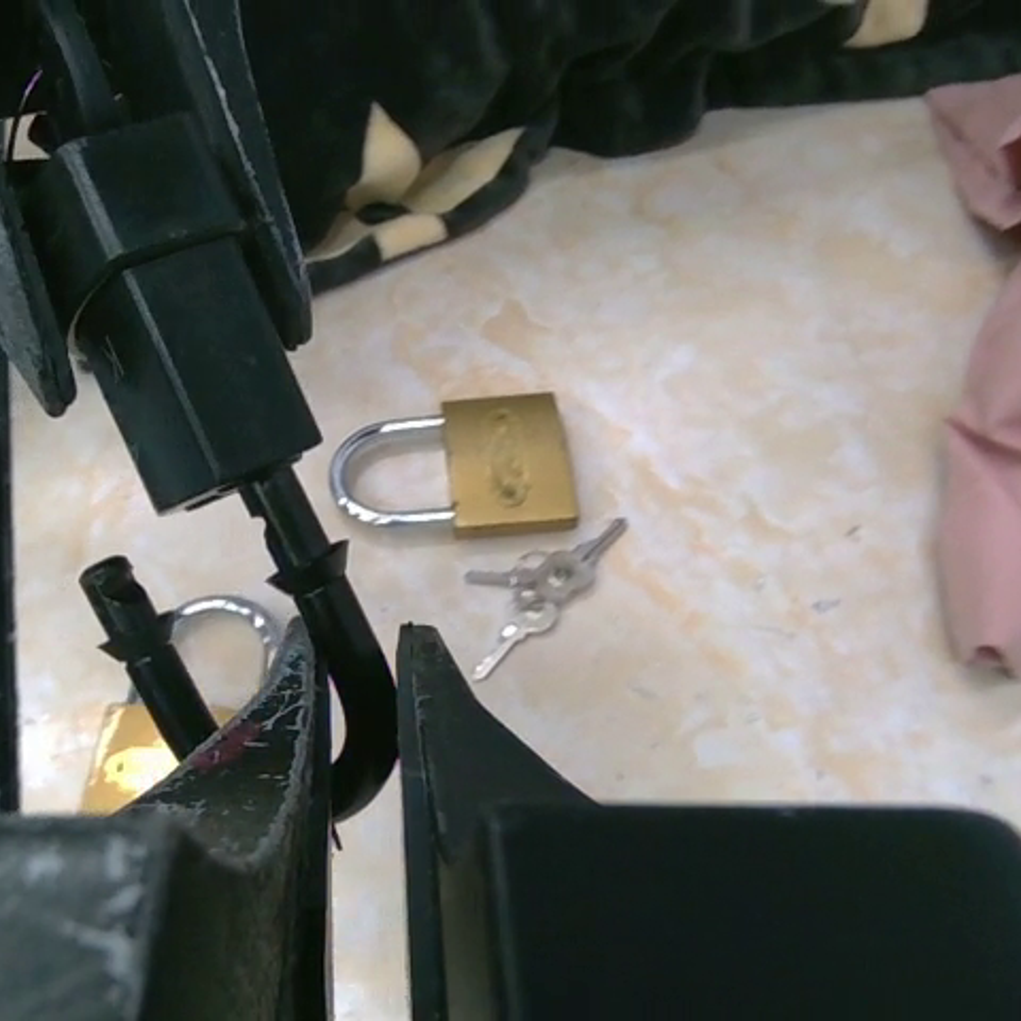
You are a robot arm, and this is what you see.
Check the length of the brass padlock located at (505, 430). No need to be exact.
The overall length of the brass padlock located at (505, 430) works out to 101 millimetres.
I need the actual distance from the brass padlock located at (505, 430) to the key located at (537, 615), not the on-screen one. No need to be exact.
The brass padlock located at (505, 430) and the key located at (537, 615) are 82 millimetres apart.
